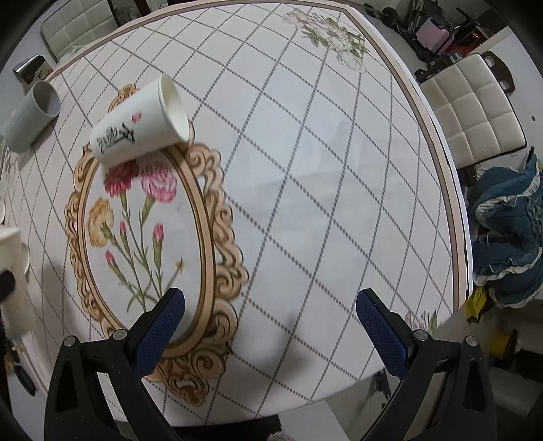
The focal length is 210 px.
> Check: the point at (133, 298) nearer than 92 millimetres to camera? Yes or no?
No.
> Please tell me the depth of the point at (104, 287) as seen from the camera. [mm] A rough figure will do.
Around 165 millimetres.
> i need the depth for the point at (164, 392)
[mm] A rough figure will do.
Around 167 millimetres.
